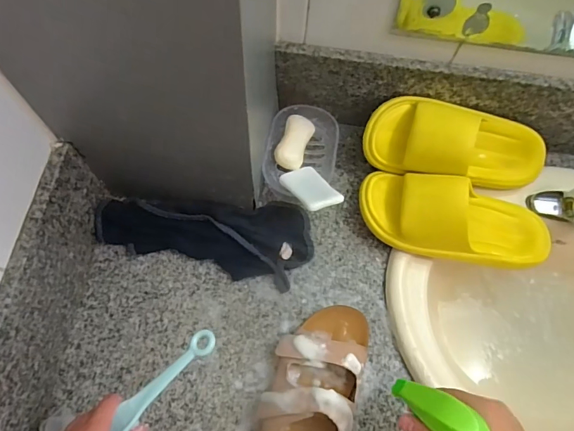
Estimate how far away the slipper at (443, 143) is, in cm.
58.5
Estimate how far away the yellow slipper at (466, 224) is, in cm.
57.1
